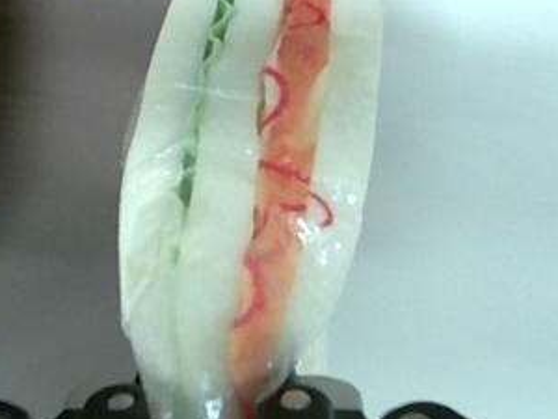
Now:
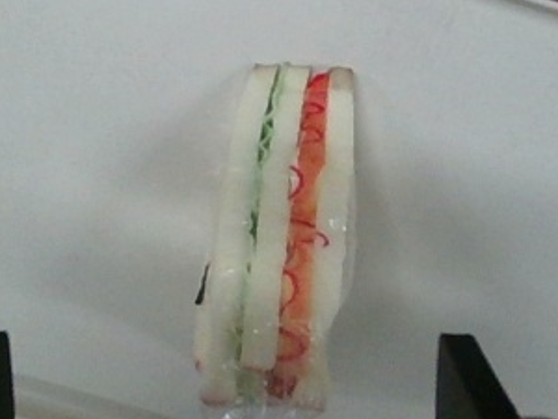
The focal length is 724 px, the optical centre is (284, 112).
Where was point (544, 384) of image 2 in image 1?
out of view
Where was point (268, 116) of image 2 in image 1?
moved
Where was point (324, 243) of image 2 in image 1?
moved
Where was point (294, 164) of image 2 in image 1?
moved
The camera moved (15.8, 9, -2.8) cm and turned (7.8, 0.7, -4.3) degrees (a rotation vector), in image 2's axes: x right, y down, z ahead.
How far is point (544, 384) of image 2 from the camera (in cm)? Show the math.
In image 1: out of view, so can't triangulate
Depth by eye ≈ 34.9 cm
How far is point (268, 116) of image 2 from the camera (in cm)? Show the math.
In image 1: it moved, so can't triangulate
Depth by eye ≈ 30.0 cm
